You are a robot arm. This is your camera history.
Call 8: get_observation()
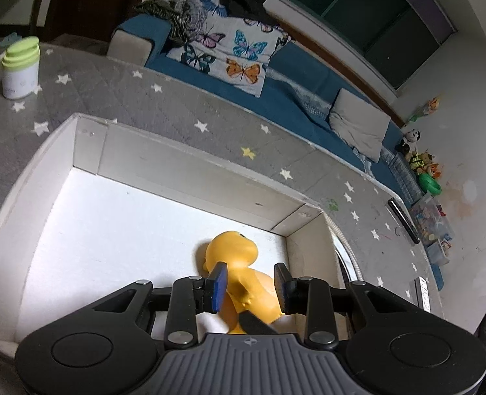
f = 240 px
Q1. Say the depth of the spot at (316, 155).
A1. 52.2 centimetres

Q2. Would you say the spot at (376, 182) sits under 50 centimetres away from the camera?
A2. No

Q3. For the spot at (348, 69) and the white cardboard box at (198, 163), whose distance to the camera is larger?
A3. The spot at (348, 69)

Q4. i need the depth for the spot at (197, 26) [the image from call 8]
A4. 107.1 centimetres

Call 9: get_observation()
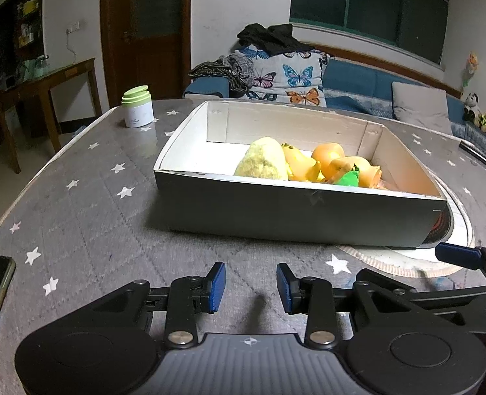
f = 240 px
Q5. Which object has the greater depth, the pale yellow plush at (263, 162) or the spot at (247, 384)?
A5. The pale yellow plush at (263, 162)

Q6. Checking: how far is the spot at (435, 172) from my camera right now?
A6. 36.1 centimetres

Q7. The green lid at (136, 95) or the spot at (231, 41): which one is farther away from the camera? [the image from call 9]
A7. The spot at (231, 41)

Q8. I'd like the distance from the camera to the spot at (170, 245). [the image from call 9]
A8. 22.0 centimetres

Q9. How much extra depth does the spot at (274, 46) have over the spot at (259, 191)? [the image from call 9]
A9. 123.4 centimetres

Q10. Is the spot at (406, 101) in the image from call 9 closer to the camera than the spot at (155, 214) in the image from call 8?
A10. No

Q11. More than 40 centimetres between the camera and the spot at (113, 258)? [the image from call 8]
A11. No

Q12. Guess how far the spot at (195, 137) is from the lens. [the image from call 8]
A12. 34.1 centimetres

